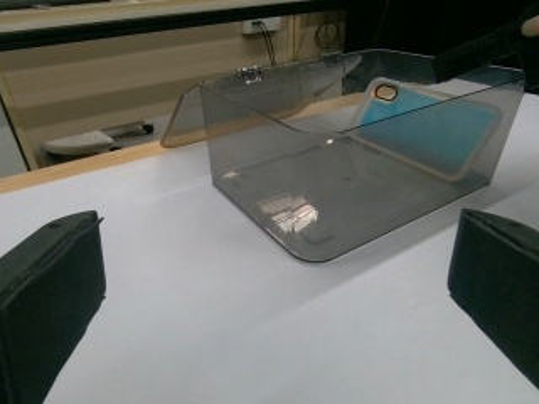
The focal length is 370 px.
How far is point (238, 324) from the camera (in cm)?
21.7
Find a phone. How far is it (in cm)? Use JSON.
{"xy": [430, 127], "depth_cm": 24.4}
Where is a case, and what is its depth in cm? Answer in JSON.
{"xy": [339, 162], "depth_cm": 21.7}
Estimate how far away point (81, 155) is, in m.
1.850
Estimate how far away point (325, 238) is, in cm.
24.5
